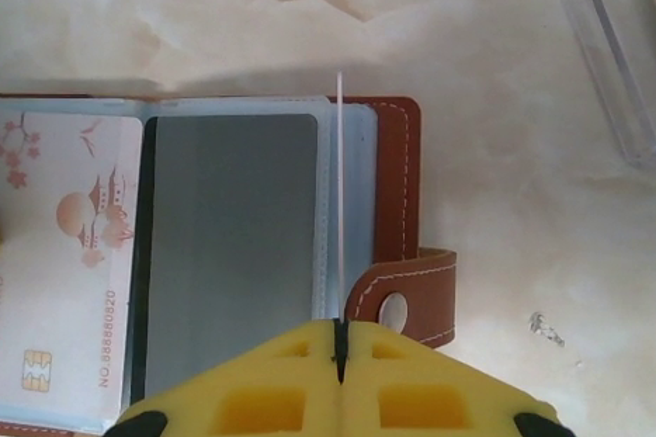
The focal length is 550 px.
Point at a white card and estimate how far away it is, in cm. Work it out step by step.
Location: (35, 359)
Edges: (29, 423), (52, 114)
Size in pixels = sqrt((52 - 29)**2 + (423 - 114)**2) = 310 px
Actual size ~ 9.0 cm
Distance from the camera = focal length * actual size / size in pixels = 550 * 9.0 / 310 = 16.0 cm
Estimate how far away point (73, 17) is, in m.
0.176
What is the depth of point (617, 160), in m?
0.161
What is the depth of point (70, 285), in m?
0.158
